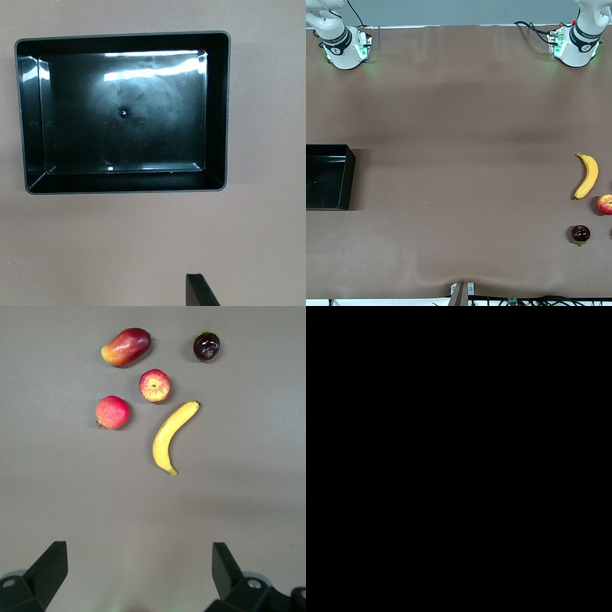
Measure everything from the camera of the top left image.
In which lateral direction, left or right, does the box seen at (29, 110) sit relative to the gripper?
left
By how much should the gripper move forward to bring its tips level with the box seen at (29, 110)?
approximately 39.1 centimeters
